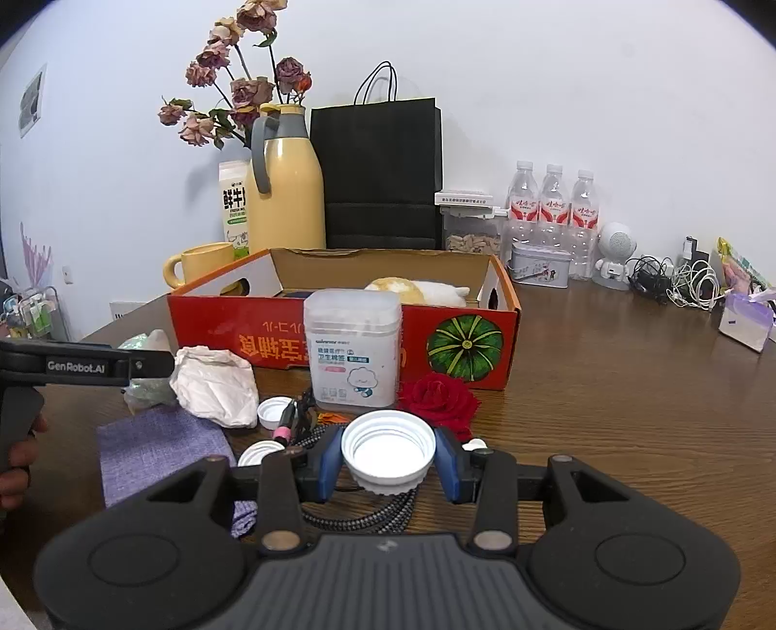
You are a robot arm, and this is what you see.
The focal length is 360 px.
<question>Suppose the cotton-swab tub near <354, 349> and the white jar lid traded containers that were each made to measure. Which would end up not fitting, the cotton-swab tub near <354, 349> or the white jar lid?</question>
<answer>the cotton-swab tub</answer>
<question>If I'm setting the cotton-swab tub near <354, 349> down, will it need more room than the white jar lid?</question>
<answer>yes</answer>
